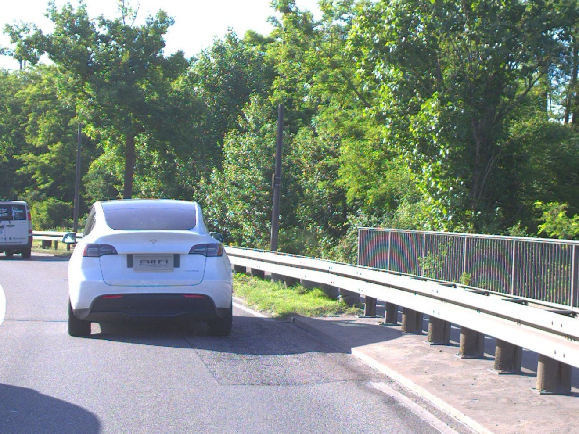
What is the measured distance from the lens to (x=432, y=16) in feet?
86.6

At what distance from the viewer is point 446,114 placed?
2535 cm

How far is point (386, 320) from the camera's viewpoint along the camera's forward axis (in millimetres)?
18826

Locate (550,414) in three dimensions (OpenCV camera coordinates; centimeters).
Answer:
(176, 133, 1018)

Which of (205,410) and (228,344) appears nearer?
(205,410)

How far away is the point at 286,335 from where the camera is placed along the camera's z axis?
17.7 metres

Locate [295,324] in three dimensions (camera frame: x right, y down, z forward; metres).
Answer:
(0.08, 1.35, 19.02)

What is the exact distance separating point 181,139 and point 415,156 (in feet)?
47.0

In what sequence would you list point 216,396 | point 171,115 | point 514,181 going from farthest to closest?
1. point 171,115
2. point 514,181
3. point 216,396

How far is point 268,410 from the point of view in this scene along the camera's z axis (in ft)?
36.2

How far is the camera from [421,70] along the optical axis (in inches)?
1037

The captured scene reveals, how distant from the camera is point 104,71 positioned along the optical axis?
4600 cm

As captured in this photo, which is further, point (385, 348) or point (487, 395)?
point (385, 348)

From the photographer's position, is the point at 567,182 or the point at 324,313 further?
the point at 567,182

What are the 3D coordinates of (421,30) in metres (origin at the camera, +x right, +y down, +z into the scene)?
(2.28, -3.21, 26.11)

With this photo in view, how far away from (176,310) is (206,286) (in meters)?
0.42

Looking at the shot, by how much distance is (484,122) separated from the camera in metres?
31.1

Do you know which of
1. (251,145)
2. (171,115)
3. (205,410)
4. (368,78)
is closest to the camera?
(205,410)

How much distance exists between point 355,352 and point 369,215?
2177cm

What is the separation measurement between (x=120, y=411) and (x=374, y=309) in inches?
387

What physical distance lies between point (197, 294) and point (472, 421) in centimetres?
666

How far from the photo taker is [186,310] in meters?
16.5

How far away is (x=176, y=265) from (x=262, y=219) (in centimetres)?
3627
